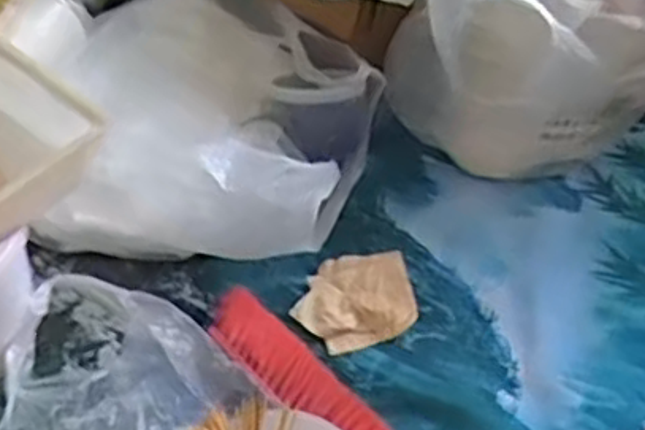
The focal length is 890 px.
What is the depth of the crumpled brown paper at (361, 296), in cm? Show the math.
Endpoints: (289, 315), (409, 277)
Real size ~ 14.4 cm
Size in pixels = sqrt((409 - 289)**2 + (315 - 277)**2) = 126 px
Distance from the camera = focal length * real size / size in pixels = 890 * 14.4 / 126 = 101.7 cm
